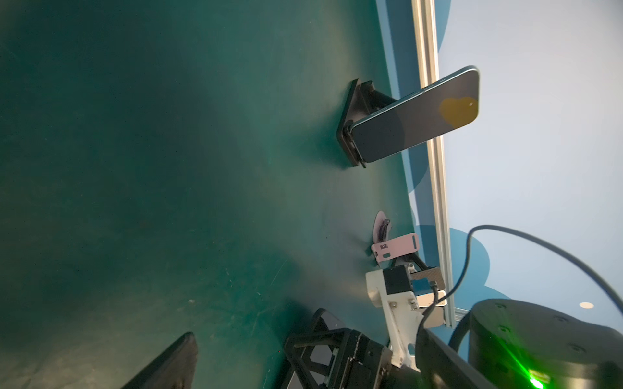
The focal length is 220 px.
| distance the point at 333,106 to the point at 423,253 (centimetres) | 63.2 |
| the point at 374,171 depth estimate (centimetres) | 40.3 |
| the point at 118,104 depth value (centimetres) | 11.9 |
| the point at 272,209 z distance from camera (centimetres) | 20.7 |
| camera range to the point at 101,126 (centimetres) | 11.4 |
